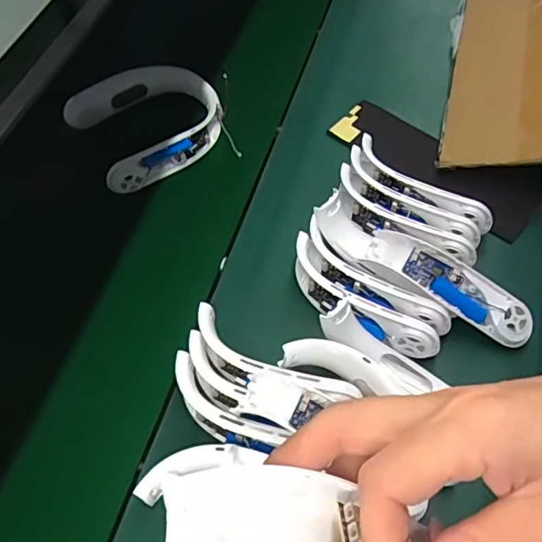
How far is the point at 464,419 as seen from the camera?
16.7 centimetres

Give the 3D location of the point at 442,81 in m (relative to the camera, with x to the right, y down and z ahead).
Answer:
(0.281, -0.309, 0.825)

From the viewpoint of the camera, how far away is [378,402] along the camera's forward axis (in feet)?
0.637

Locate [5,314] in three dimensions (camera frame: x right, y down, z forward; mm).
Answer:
(-413, 68, 831)

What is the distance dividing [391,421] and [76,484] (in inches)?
29.47

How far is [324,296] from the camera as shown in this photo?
22.57 inches

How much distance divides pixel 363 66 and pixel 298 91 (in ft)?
0.418

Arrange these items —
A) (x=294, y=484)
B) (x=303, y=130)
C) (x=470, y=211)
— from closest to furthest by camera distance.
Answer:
(x=294, y=484)
(x=470, y=211)
(x=303, y=130)

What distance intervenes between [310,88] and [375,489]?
0.733 m

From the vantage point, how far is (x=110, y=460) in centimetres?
82.6

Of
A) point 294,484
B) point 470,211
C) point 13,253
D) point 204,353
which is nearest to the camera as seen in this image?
point 294,484

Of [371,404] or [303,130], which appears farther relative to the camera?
[303,130]

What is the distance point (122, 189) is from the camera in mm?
712

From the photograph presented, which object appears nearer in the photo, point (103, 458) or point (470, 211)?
point (470, 211)

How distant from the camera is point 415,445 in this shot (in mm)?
168

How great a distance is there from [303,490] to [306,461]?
1.0 cm

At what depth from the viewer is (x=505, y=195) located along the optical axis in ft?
2.190

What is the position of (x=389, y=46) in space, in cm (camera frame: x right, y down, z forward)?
(19.6, -37.0, 83.4)

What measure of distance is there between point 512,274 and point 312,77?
1.421 ft

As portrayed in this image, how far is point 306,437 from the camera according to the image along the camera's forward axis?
0.193 meters

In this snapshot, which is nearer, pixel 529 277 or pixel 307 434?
pixel 307 434

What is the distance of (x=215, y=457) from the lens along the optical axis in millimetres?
483

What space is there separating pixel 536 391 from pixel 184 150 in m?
0.624
